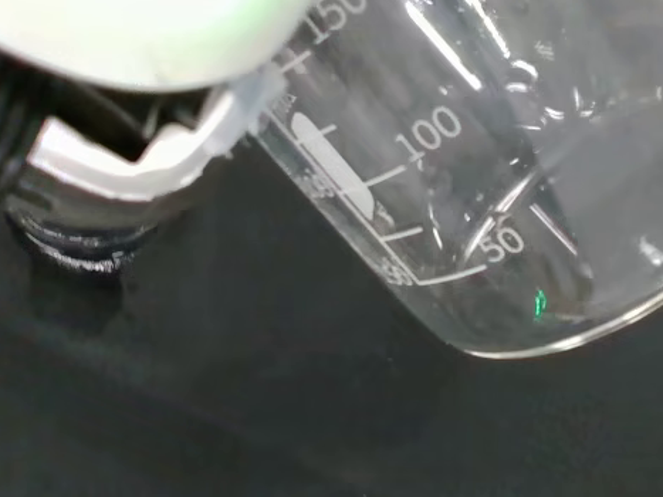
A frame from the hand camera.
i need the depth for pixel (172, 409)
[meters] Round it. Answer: 0.29 m
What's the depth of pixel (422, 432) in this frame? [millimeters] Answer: 302 mm
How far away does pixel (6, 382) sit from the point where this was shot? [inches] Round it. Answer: 11 in
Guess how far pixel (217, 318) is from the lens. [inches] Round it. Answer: 12 in
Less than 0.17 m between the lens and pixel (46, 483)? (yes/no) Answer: no
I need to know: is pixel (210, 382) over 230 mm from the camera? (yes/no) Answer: yes
